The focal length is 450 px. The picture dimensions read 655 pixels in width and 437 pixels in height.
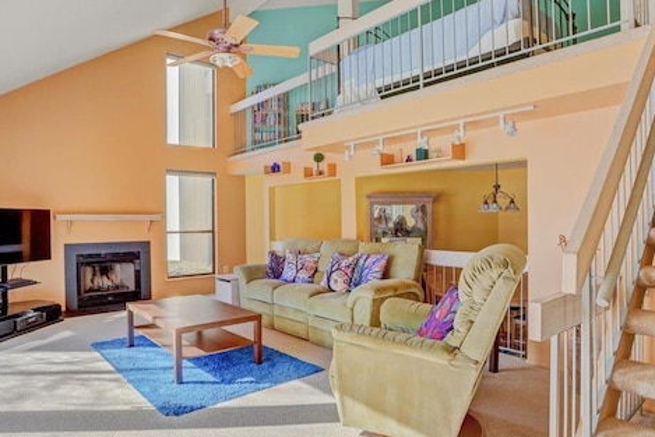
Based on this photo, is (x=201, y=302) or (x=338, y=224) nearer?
(x=201, y=302)

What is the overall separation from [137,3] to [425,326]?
471 centimetres

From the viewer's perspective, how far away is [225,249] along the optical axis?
8072 mm

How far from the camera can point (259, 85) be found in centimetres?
839

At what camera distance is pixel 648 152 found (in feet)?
7.83

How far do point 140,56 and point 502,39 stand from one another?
18.1 feet

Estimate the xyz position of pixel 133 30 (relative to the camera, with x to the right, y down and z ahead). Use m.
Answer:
(-2.69, -2.61, 6.00)

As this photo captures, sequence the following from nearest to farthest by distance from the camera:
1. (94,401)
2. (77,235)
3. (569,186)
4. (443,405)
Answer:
(443,405), (94,401), (569,186), (77,235)

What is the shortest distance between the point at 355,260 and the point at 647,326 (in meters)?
3.09

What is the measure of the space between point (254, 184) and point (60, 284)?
3.69 metres

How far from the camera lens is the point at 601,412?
196 centimetres

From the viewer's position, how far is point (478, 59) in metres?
4.04

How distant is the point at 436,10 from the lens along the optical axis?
20.7 ft

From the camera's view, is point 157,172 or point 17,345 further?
point 157,172

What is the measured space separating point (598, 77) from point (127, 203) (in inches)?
241

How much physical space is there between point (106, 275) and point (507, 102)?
5822 millimetres

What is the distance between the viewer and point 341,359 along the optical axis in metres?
2.82

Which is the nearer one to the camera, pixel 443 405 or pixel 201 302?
pixel 443 405

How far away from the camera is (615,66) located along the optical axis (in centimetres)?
314

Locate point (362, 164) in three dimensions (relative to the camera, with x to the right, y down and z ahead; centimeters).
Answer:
(43, -70, 583)

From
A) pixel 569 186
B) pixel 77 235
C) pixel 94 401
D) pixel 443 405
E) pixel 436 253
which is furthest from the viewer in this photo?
pixel 77 235

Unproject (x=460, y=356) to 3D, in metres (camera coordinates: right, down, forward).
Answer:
(0.70, 0.74, 2.47)

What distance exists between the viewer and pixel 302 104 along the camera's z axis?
724 centimetres
